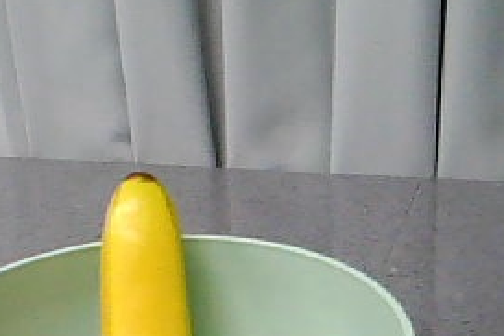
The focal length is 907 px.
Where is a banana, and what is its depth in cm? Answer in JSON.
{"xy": [144, 310], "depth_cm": 38.8}
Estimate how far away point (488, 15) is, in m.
0.730
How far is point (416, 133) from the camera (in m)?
0.784
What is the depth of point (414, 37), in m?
0.753
